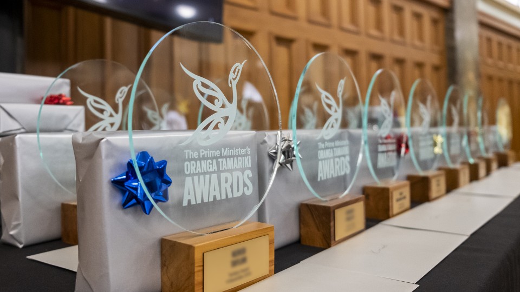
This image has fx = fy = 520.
1. Quick check: width of the circular glass award located at (210, 124)?
A) 380 millimetres
B) 1360 millimetres
C) 201 millimetres
D) 719 millimetres
C) 201 millimetres
2. What's the overall length of the glass award located at (329, 150)?
A) 132 millimetres
B) 232 millimetres
B) 232 millimetres
3. What distance separates the gold name plate located at (349, 220) from the camera?
A) 449 millimetres
B) 913 millimetres
C) 640 millimetres
C) 640 millimetres
